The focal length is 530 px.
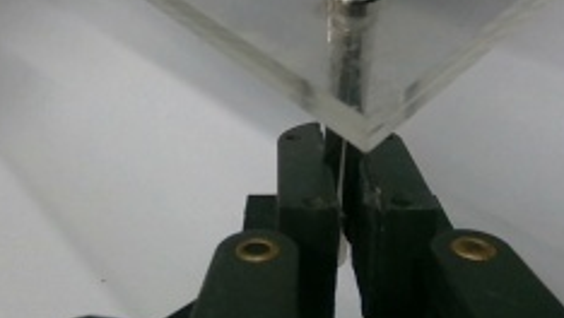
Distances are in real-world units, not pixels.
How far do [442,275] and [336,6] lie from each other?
1.71 inches

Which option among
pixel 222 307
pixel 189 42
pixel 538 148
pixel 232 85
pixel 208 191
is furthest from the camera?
pixel 189 42

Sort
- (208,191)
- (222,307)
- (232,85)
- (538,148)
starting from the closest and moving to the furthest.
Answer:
(222,307) < (538,148) < (208,191) < (232,85)

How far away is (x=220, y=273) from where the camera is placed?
0.217 ft

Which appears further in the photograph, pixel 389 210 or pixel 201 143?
pixel 201 143

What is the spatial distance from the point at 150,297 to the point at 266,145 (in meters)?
0.058

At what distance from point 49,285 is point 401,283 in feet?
0.431

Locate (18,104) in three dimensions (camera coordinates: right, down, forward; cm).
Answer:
(-11.4, -2.4, 22.6)

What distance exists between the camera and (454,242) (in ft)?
0.236

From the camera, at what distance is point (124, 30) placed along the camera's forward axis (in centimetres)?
23.2

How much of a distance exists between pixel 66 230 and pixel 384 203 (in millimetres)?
136

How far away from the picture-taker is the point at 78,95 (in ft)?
0.712

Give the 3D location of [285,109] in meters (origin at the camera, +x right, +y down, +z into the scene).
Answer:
(0.001, -0.017, 0.178)

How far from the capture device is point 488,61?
0.535 ft

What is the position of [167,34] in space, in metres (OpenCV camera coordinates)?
(-0.048, -0.053, 0.222)

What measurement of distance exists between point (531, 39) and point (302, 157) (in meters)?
0.112

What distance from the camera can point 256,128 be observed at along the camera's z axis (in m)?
0.177

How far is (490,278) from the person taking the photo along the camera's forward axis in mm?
65

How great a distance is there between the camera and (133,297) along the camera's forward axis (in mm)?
156

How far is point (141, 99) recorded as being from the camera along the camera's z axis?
203mm

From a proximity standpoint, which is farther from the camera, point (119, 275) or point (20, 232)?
point (20, 232)

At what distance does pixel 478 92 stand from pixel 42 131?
16.5 centimetres

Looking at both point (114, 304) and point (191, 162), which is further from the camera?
point (191, 162)
